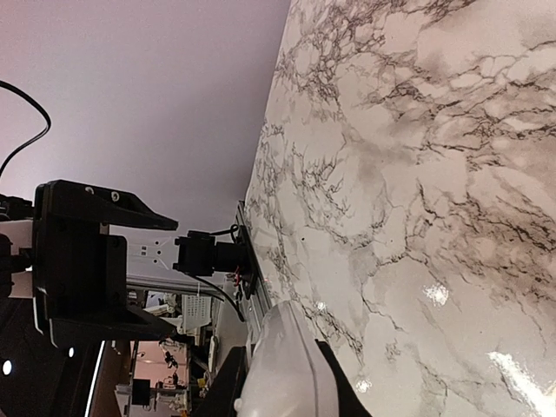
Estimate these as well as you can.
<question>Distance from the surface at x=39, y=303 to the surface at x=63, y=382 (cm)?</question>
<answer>That's roughly 404.4 centimetres.</answer>
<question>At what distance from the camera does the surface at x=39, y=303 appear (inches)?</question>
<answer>5.7 inches, roughly.</answer>
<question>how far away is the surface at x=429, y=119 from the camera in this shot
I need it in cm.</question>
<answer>It's roughly 17.1 centimetres from the lens.</answer>
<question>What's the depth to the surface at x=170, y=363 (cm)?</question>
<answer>335.4 centimetres.</answer>
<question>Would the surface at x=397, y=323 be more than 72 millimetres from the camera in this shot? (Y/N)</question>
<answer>Y.</answer>
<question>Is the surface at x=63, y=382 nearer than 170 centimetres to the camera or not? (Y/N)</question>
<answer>N.</answer>
